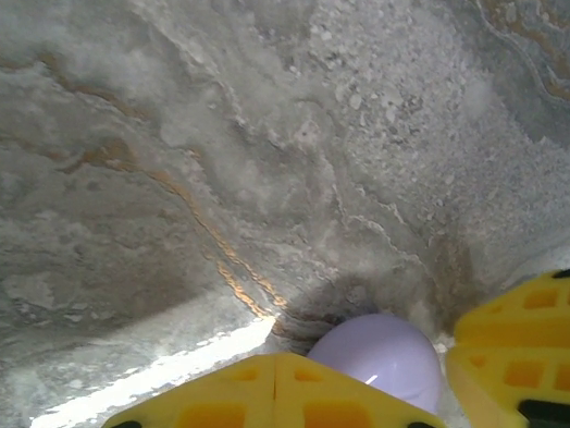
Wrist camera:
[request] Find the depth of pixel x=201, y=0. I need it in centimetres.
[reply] 9.4 centimetres
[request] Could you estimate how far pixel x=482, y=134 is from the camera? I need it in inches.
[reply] 5.7 inches
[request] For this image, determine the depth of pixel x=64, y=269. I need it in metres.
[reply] 0.092 metres
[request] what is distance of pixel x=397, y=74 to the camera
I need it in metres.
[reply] 0.123 metres
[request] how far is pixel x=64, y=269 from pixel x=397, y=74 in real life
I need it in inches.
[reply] 4.0 inches
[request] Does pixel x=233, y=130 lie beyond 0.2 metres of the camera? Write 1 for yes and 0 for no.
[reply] 0
